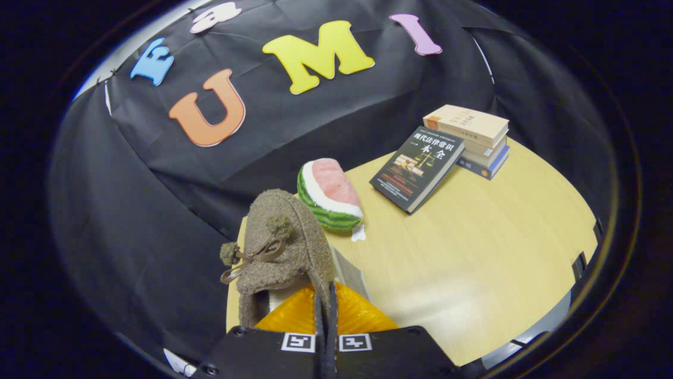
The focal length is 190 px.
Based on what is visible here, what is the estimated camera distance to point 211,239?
81.3 centimetres

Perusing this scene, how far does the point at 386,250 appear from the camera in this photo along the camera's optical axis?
1.382 feet

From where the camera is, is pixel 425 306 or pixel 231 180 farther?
pixel 231 180

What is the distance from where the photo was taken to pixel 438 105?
70.9 centimetres

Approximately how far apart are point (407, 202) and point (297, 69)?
2.090 feet

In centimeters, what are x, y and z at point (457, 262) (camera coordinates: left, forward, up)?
(-25.5, 31.3, -17.0)

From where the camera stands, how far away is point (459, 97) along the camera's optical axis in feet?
2.256

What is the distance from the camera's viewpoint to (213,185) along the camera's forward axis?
2.419ft

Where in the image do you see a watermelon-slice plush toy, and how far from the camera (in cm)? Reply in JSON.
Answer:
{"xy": [328, 195], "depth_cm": 45.7}

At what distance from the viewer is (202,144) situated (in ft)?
2.095

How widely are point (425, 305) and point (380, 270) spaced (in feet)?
0.470

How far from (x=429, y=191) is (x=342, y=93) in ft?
1.666

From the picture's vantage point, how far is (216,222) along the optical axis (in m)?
0.843

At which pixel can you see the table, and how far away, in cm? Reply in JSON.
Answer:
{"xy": [482, 249], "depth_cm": 30.2}

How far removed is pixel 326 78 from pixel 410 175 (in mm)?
501

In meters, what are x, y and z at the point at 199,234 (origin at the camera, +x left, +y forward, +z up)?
(0.692, 0.753, -0.249)

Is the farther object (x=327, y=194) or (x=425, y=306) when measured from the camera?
(x=327, y=194)

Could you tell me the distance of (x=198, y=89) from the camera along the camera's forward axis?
19.99 inches

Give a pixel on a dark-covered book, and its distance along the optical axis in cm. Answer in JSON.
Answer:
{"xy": [417, 167], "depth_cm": 49.2}

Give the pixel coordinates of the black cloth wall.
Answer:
(126, 219)

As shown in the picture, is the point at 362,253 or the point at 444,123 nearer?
the point at 362,253

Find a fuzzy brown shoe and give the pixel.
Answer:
(286, 243)
